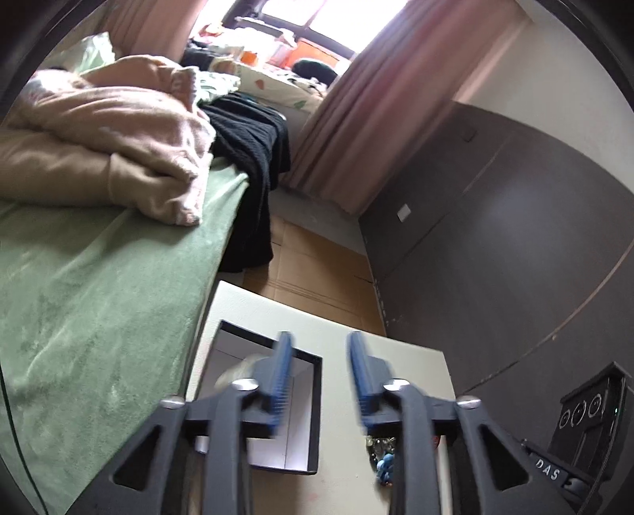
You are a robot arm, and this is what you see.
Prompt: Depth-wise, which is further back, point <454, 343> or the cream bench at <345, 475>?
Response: point <454, 343>

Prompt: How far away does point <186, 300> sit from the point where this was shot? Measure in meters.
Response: around 0.248 m

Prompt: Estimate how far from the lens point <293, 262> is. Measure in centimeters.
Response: around 109.0 cm

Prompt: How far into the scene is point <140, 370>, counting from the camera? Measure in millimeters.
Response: around 168 mm

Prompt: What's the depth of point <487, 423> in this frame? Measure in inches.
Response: around 2.1 in

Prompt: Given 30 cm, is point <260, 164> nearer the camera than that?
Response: no

